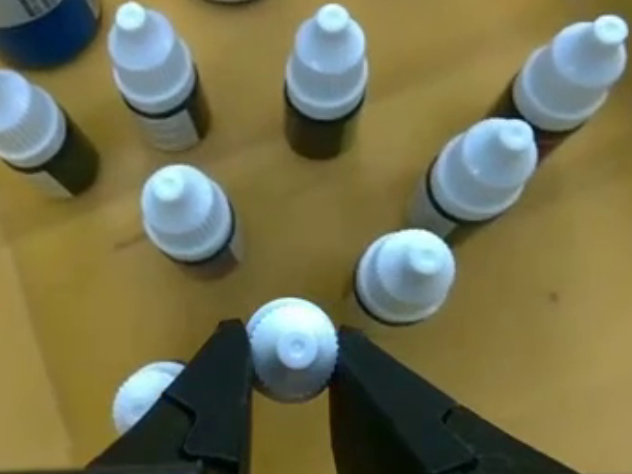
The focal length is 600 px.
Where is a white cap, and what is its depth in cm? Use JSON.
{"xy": [289, 326], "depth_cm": 9.9}
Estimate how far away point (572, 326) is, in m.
0.14
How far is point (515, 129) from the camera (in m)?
0.11
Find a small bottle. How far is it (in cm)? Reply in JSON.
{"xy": [326, 81], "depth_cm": 12.0}
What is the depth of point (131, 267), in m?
0.15
